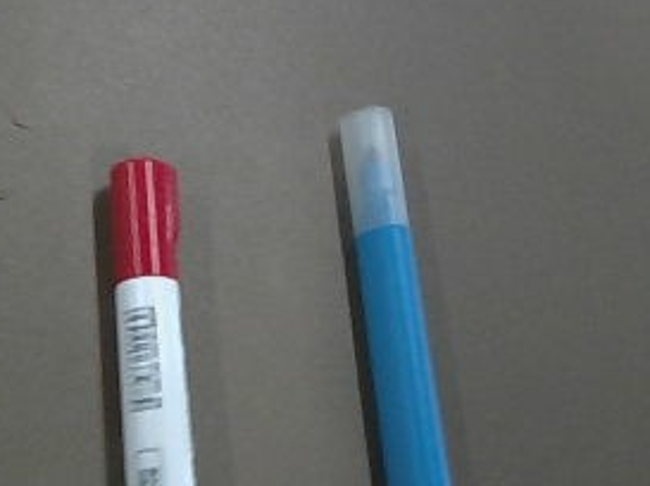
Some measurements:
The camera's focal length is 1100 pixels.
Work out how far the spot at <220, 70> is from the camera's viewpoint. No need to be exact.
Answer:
0.31 metres
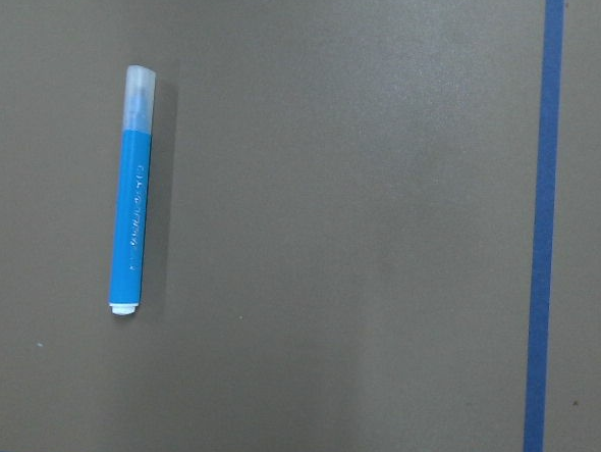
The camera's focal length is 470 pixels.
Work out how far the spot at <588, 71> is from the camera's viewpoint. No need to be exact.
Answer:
0.25 metres
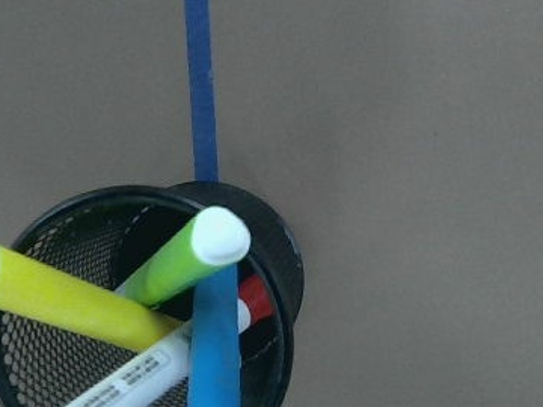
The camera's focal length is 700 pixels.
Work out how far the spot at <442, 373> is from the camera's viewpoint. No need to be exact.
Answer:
0.27 metres
